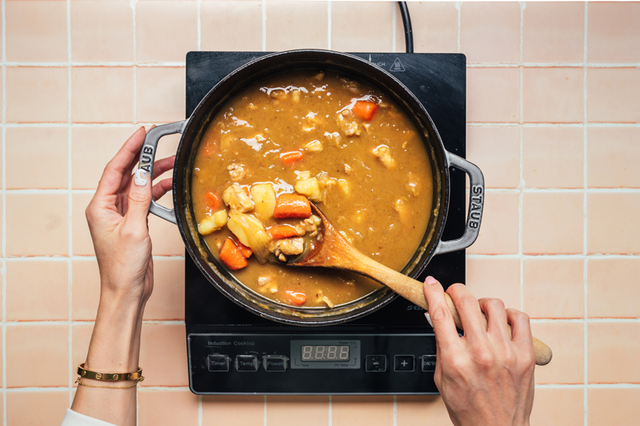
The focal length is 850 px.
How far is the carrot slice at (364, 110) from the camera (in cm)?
91.0
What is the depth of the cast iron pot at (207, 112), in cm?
88.6
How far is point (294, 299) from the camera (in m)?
0.906
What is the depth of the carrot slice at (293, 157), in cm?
90.1
